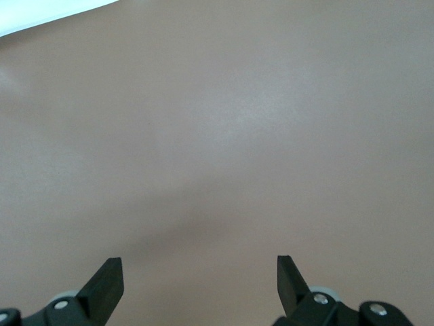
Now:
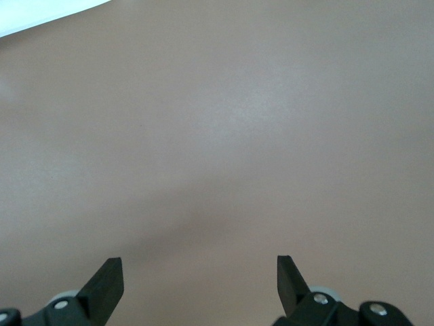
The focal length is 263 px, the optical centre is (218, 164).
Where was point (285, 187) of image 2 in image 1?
[291, 188]
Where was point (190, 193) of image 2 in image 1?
[196, 192]
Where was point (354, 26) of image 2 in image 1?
[363, 30]
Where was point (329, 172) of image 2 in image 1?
[335, 174]
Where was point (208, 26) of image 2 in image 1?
[218, 26]
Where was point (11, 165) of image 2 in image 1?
[19, 160]
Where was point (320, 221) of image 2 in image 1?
[324, 223]
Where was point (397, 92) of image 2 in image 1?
[404, 96]
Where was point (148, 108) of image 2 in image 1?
[156, 106]
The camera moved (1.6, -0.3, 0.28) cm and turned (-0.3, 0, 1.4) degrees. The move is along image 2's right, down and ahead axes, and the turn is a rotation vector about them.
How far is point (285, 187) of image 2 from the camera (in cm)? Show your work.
Same point in image 1: (291, 188)
Lens distortion: small
Without the rotation = (291, 188) rotated by (0.3, 0, -1.4) degrees = (292, 185)
Shift in x = 292 - 285 = 7 px, too small to triangulate
Depth by eye ≈ 62.9 cm
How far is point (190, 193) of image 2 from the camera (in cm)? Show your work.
Same point in image 1: (196, 192)
Lens distortion: small
Without the rotation = (196, 192) rotated by (0.3, 0, -1.4) degrees = (197, 191)
Shift in x = 197 - 190 = 7 px, too small to triangulate
Depth by eye ≈ 62.9 cm
